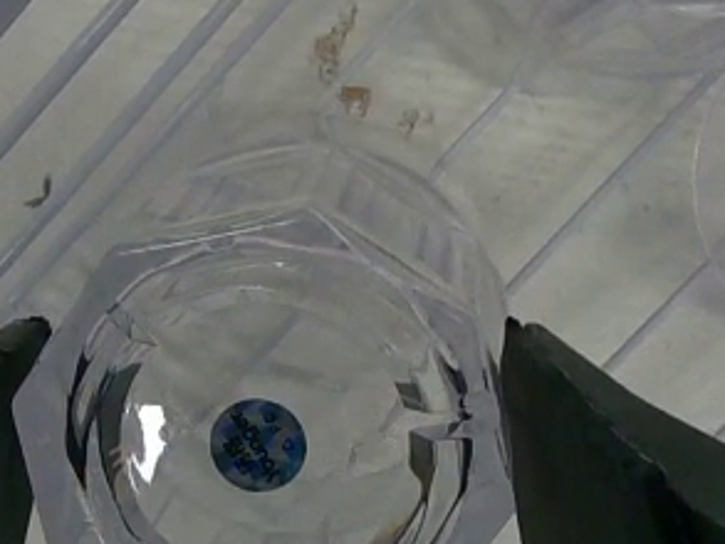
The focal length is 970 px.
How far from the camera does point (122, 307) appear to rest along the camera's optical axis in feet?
0.429

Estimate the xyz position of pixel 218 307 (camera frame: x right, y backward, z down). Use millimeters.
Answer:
(-20, -131, 5)

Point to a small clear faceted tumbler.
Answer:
[261, 485]

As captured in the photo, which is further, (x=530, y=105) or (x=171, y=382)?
(x=530, y=105)

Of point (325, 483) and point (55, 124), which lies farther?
point (55, 124)

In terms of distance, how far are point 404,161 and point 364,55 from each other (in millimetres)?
28

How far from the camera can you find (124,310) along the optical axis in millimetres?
131

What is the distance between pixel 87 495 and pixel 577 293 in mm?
146

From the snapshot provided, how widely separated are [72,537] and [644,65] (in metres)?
0.171

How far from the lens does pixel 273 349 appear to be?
13.2 centimetres

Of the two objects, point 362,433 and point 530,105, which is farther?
point 530,105

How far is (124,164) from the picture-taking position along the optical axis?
0.239m

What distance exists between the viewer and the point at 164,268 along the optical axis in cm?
13.0

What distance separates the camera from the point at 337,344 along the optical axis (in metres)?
0.132

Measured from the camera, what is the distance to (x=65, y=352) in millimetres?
131

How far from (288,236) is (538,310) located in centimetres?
12.7

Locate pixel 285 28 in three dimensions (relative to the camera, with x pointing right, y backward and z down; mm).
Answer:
(-19, -233, -59)

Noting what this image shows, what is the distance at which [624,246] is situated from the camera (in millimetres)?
240
